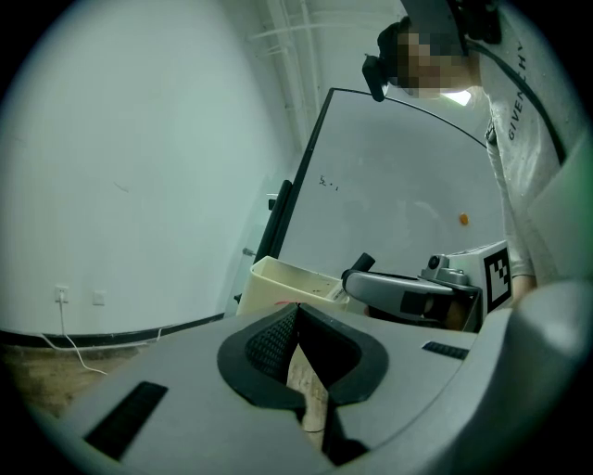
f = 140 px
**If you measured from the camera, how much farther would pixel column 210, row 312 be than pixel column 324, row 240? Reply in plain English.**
The extra depth of pixel column 210, row 312 over pixel column 324, row 240 is 1.352 m.

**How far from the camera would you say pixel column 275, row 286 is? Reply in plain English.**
Pixel column 275, row 286 appears at a camera distance of 0.153 m.

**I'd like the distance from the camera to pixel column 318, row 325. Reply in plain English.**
Judging by eye, pixel column 318, row 325 is 0.081 m from the camera.

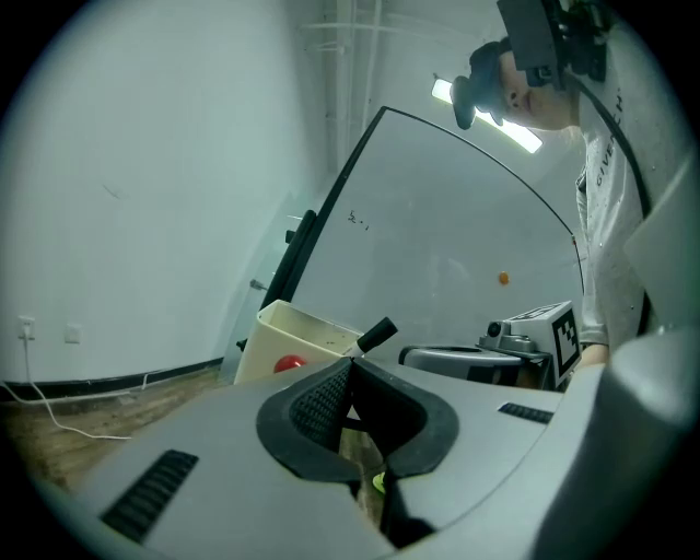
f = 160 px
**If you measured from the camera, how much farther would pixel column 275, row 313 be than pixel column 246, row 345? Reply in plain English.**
The extra depth of pixel column 275, row 313 over pixel column 246, row 345 is 0.053 m.

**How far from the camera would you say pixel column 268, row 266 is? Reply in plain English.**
Pixel column 268, row 266 appears at a camera distance of 2.047 m.

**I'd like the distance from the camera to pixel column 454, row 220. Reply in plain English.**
Judging by eye, pixel column 454, row 220 is 0.363 m from the camera.

